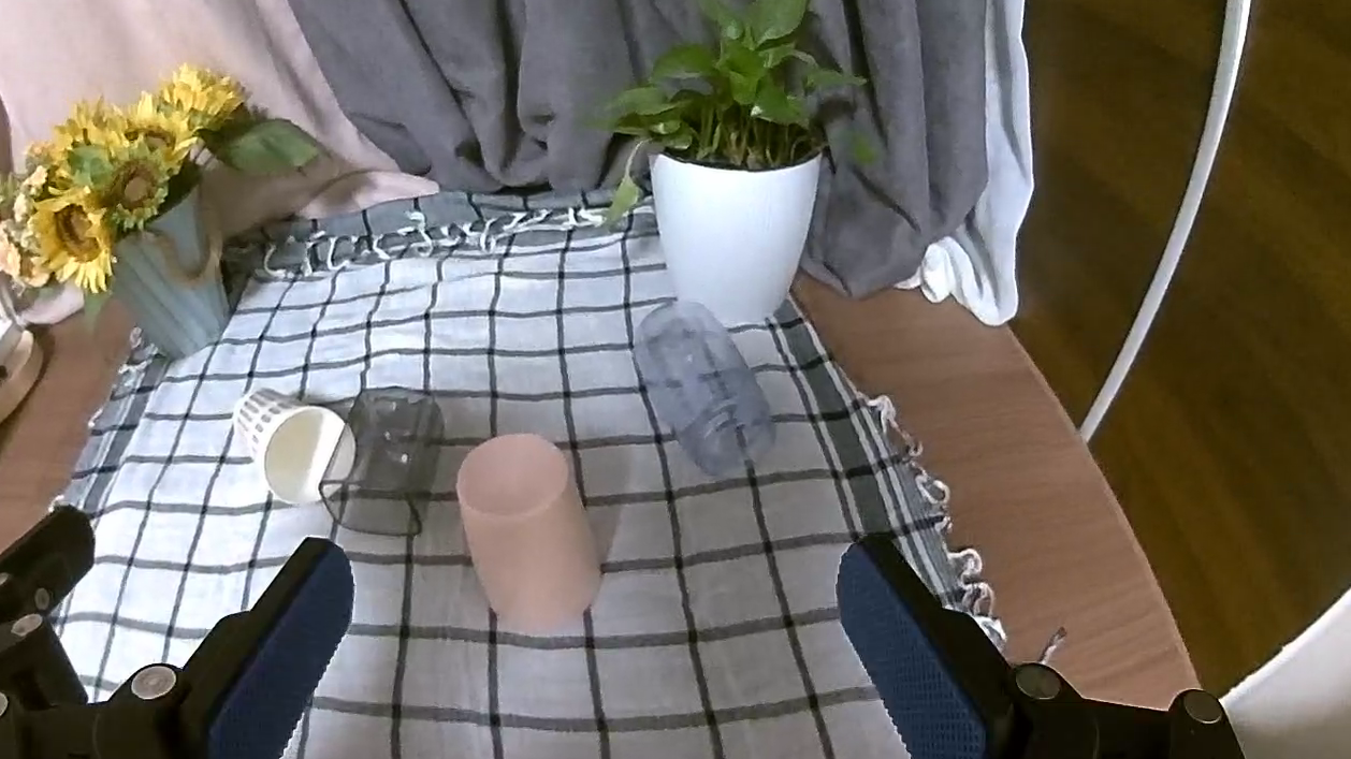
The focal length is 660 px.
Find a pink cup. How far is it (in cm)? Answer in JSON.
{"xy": [527, 533], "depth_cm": 30.8}
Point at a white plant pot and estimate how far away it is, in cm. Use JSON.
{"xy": [736, 227], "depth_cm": 48.5}
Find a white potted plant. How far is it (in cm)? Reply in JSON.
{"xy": [730, 126], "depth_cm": 49.9}
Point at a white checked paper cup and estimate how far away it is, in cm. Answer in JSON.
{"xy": [294, 440], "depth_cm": 41.9}
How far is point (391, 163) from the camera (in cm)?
71.6
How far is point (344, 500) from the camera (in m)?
0.44
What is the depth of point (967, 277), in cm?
54.9
